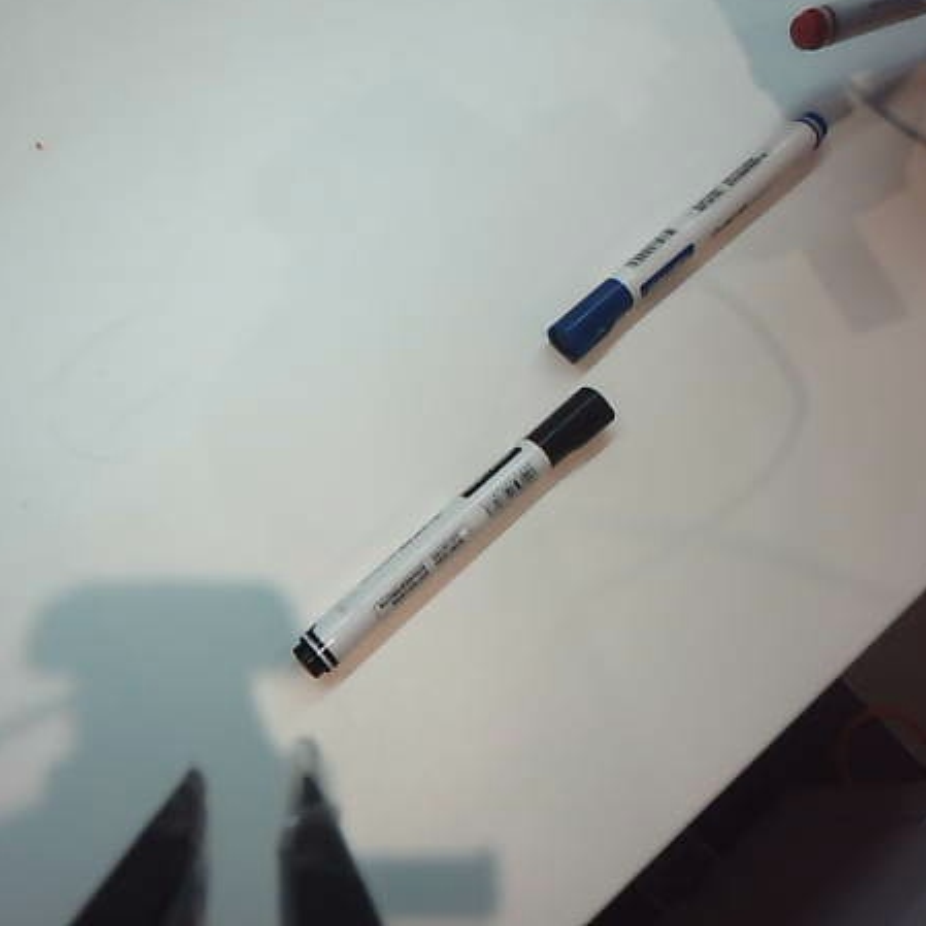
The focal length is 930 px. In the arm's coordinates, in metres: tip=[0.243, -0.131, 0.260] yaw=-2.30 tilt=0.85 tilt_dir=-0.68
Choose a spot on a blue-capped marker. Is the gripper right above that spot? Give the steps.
Blue-capped marker: at (669, 250)
Spot straight below the gripper: (343, 782)
Gap right in the picture: about 0.120 m
Gap up in the picture: about 0.193 m
Picture right, in the arm's axes = (cos(yaw), sin(yaw)) = (cos(-2.30), sin(-2.30)) = (-0.666, -0.746)
Picture up, in the arm's axes = (-sin(yaw), cos(yaw)) = (0.746, -0.666)
Move = gap right * picture right + gap up * picture up = 0.120 * (-0.666, -0.746) + 0.193 * (0.746, -0.666) = (0.064, -0.218) m
Target = tip + move = (0.243, -0.131) + (0.064, -0.218) = (0.307, -0.349) m
Distance to move = sqrt(0.064^2 + (-0.218)^2) = 0.227 m
Lined up (within 0.02 m)? 0.227 >= 0.02, so no
